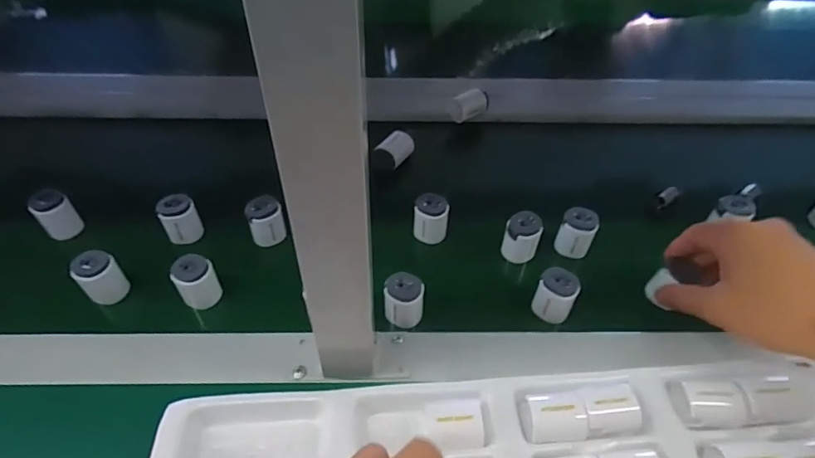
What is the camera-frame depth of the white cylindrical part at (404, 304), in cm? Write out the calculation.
Edge pixels: (404, 271), (404, 329)
Physical size across the line of sight ≈ 4.6 cm
Apparent size = 329 - 271 = 58 px
Focal length ≈ 490 px
Distance from the camera = focal length × physical size / apparent size = 490 × 4.6 / 58 = 38.9 cm
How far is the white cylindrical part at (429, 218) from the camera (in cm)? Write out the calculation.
Edge pixels: (431, 192), (431, 245)
Physical size across the line of sight ≈ 4.9 cm
Apparent size = 245 - 192 = 53 px
Distance from the camera = focal length × physical size / apparent size = 490 × 4.9 / 53 = 45.3 cm
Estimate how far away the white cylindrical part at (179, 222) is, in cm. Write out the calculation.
Edge pixels: (170, 194), (190, 244)
Physical size across the line of sight ≈ 4.9 cm
Apparent size = √((190 - 170)² + (244 - 194)²) = 54 px
Distance from the camera = focal length × physical size / apparent size = 490 × 4.9 / 54 = 44.5 cm
